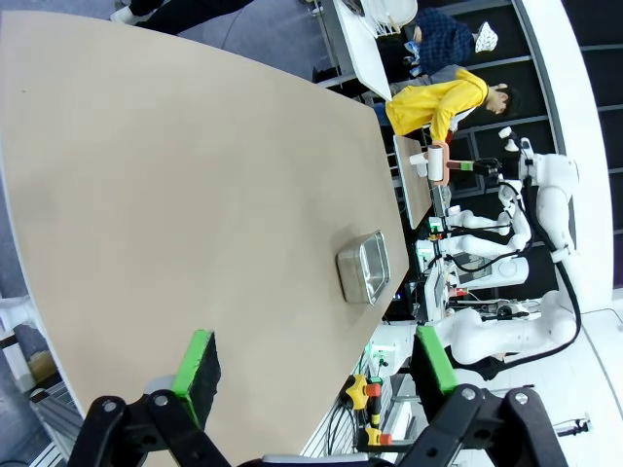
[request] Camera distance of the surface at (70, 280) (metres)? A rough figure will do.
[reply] 0.23 m
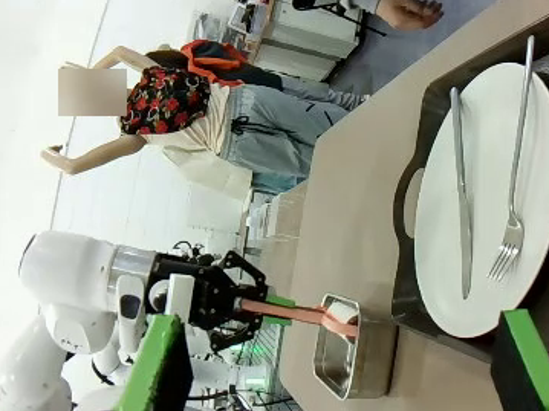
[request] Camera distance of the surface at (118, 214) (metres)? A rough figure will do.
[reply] 4.20 m
